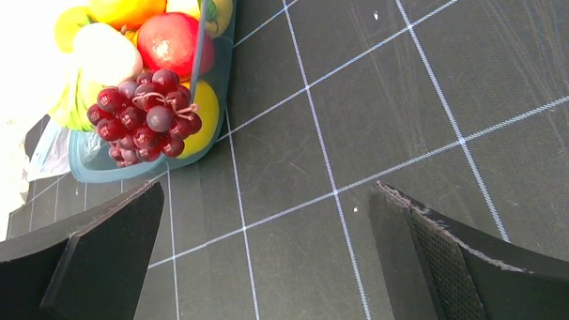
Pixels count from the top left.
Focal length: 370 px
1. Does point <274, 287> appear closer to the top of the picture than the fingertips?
No
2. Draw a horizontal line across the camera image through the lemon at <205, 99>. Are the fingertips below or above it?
Below
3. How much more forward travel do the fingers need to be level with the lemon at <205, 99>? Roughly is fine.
0.19 m
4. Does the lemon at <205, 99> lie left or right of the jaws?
Left
